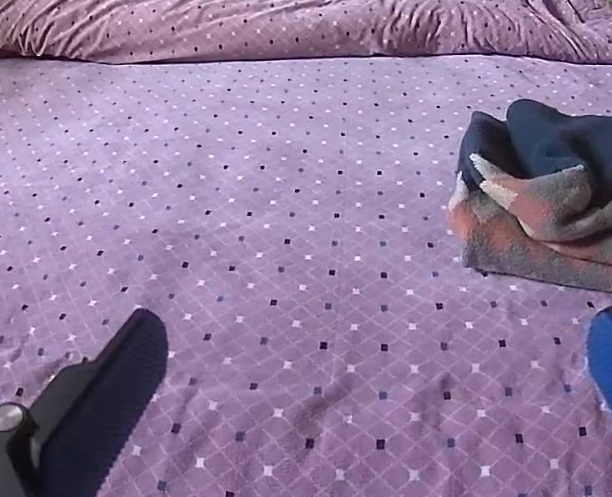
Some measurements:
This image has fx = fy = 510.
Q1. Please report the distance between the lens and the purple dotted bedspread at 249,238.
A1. The purple dotted bedspread at 249,238 is at a depth of 23.0 inches.

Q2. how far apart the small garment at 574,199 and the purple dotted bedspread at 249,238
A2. The Euclidean distance from the small garment at 574,199 to the purple dotted bedspread at 249,238 measures 13.8 inches.

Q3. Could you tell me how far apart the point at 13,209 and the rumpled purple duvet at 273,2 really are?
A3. From the point at 13,209 to the rumpled purple duvet at 273,2 it is 27.5 inches.

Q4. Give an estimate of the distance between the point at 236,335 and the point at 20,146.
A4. The distance of the point at 236,335 from the point at 20,146 is about 22.8 inches.

